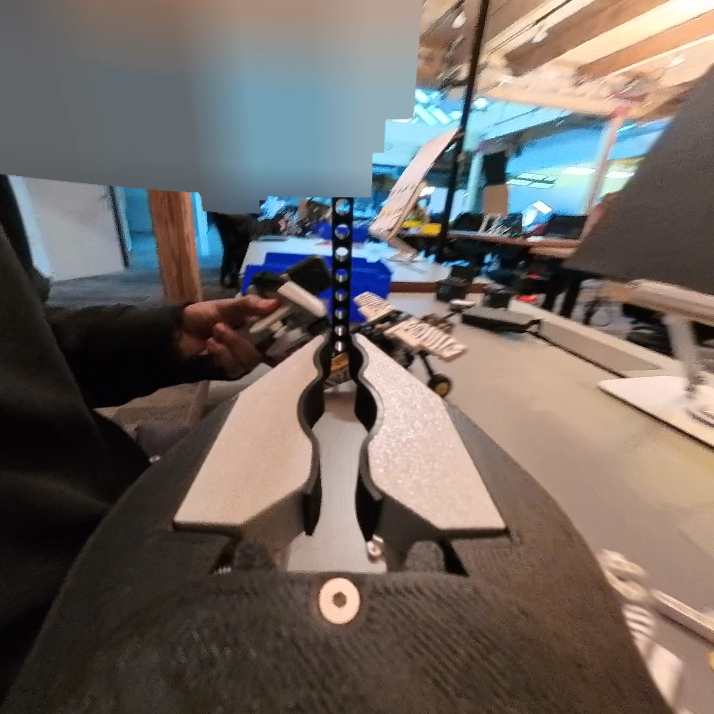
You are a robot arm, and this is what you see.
Query: Of the two, the point at 216,394 and the point at 595,508, which is closest to the camera?
Result: point at 595,508
Query: So how far is the point at 216,394 from the point at 567,440? Measure in millimeters. Number only.
Result: 391
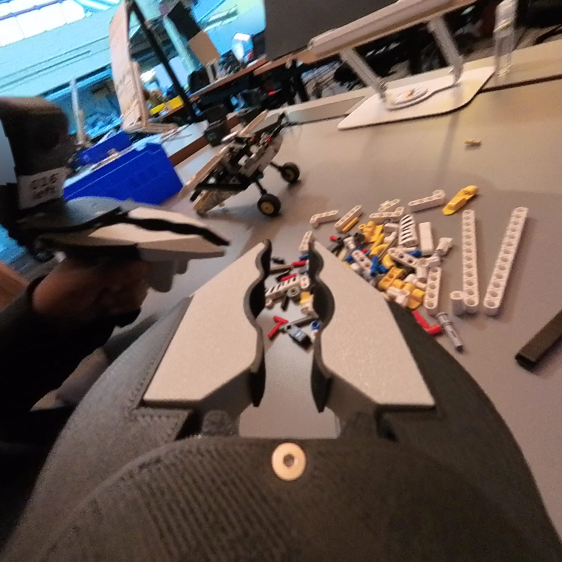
Query: Of the two, the point at 39,212 and the point at 233,155, which is closest to the camera?
Result: point at 39,212
Query: So how far is the point at 550,402 from the point at 535,452? Measure in millimeters. Number only.
Result: 25
